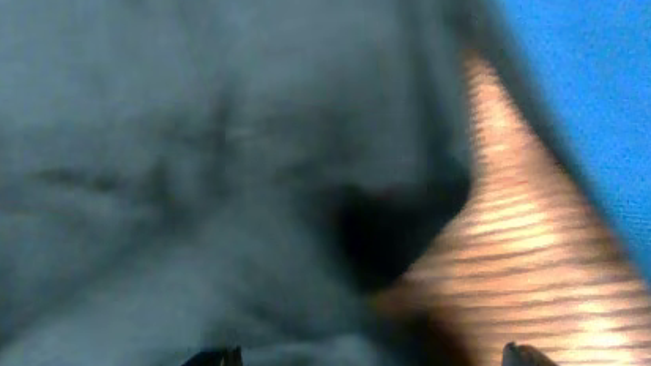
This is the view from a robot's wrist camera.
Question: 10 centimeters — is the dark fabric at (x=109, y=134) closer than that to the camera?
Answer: nope

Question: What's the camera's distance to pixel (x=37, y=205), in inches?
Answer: ~7.4 inches

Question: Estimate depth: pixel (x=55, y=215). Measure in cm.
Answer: ~18.5 centimeters

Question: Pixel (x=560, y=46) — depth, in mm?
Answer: ~101 millimeters

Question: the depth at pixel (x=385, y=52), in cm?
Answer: ~12.9 centimeters

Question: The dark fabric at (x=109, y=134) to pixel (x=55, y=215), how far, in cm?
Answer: ~3.9 centimeters

